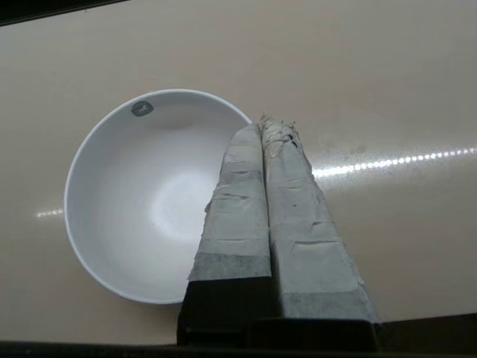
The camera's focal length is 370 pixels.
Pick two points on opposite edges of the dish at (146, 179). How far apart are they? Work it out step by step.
True size ≈ 11.4 cm
Opposite edges: (105, 288), (181, 89)
Apparent size = √((181 − 105)² + (288 − 89)²) = 213 px
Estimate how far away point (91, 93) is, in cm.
29.2
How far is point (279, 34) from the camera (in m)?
0.291
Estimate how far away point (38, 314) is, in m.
0.243
